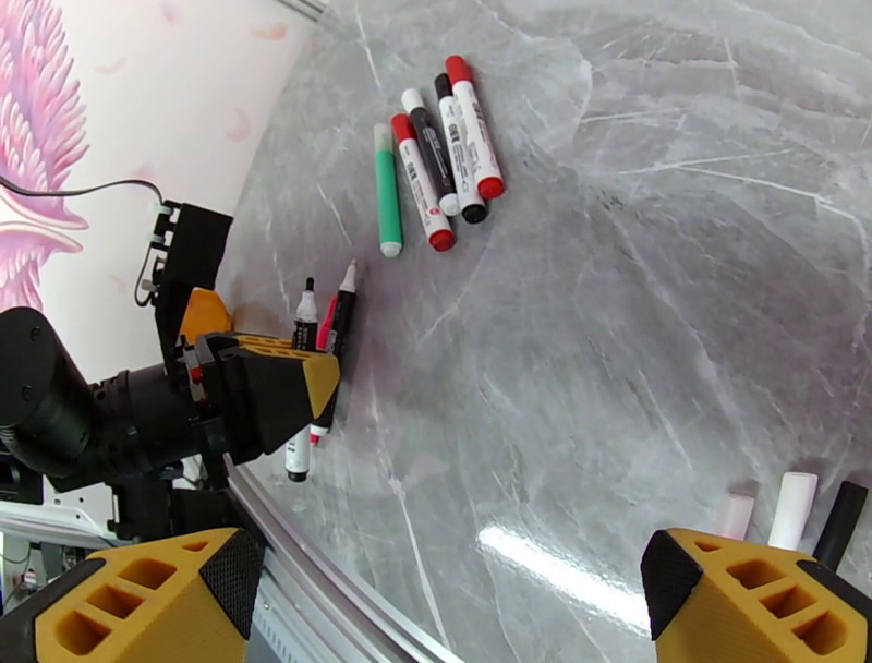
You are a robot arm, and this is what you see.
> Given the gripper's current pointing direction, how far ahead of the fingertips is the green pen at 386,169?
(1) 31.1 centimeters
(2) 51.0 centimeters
1
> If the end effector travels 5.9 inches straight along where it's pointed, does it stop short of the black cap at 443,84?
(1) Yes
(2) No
1
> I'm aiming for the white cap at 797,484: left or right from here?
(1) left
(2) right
2
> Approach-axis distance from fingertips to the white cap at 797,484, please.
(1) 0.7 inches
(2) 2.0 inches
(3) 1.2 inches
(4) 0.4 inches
3
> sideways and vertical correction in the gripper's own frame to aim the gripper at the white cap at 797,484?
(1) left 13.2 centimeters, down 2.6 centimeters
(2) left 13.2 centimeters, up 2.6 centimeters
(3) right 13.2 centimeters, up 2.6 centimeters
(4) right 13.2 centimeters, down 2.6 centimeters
4
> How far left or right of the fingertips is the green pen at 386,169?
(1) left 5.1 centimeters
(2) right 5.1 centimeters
1
